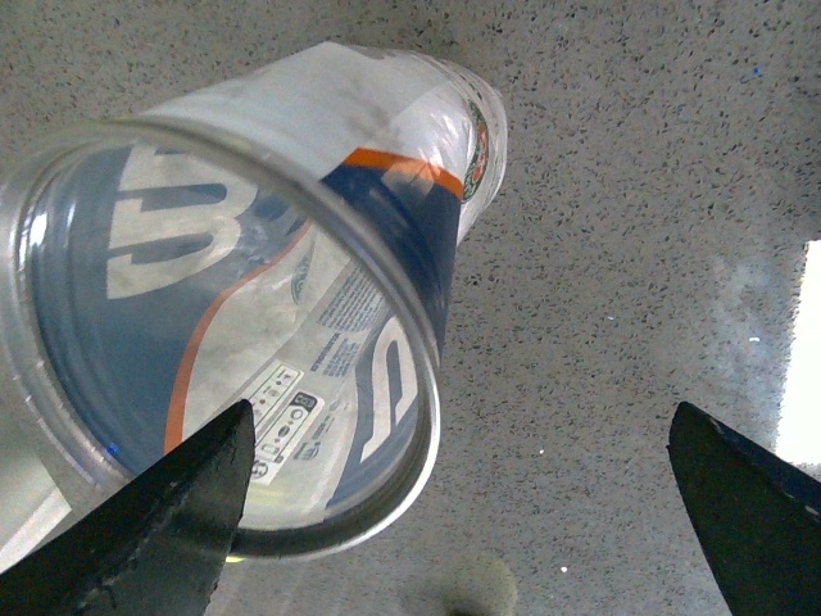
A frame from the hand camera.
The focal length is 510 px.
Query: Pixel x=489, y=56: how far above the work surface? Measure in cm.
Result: 0.0 cm
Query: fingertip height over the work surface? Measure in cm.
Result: 17.6 cm
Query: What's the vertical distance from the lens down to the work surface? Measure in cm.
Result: 25.7 cm
